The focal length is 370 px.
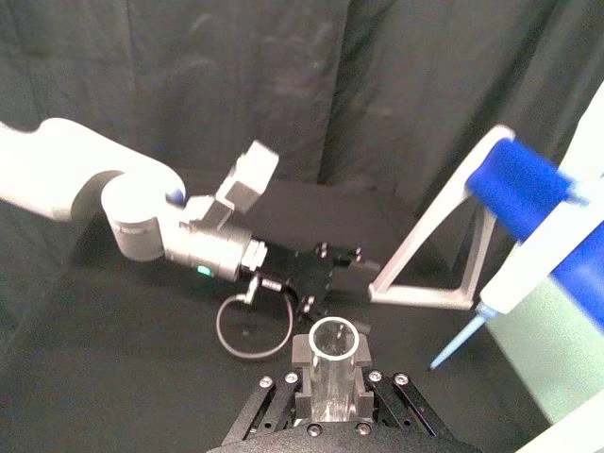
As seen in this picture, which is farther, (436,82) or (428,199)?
(428,199)

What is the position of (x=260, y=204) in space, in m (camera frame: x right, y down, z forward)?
(-0.078, -0.045, 0.724)

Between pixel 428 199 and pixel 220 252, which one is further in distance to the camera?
pixel 428 199

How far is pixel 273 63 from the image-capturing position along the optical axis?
684mm

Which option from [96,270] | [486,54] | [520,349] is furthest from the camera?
[520,349]

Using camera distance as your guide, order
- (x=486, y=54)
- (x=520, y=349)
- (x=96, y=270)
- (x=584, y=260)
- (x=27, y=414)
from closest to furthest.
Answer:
1. (x=584, y=260)
2. (x=27, y=414)
3. (x=96, y=270)
4. (x=486, y=54)
5. (x=520, y=349)

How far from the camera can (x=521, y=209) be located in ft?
1.188

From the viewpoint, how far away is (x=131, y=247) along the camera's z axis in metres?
0.391

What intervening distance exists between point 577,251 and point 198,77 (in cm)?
65.0

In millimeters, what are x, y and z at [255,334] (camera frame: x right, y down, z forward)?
(-57, 132, 457)

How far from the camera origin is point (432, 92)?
72.9cm

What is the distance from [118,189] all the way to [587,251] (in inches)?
16.55

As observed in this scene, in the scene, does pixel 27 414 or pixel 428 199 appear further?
pixel 428 199

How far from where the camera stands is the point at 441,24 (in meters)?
0.663

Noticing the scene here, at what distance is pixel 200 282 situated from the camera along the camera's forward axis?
51.6 centimetres

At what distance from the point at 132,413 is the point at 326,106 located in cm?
60.2

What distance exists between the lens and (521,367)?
2.715 ft

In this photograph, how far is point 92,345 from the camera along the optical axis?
405 mm

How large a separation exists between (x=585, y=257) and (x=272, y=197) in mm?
547

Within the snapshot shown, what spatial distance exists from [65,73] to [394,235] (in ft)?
2.282

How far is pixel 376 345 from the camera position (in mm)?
483

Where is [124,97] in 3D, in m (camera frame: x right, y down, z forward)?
(-0.344, -0.252, 0.716)

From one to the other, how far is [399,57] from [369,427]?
2.328 ft
